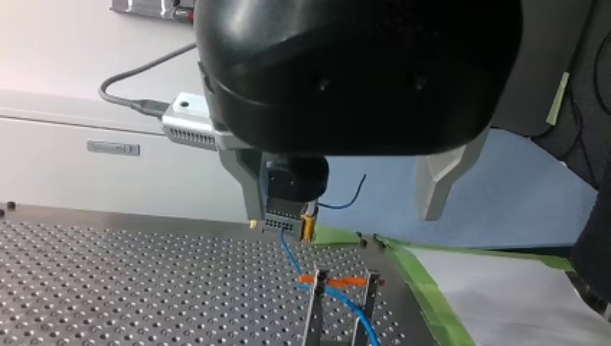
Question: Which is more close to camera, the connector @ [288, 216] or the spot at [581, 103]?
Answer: connector @ [288, 216]

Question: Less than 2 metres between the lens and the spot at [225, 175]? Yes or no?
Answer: yes

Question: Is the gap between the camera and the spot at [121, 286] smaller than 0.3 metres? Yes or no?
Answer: no

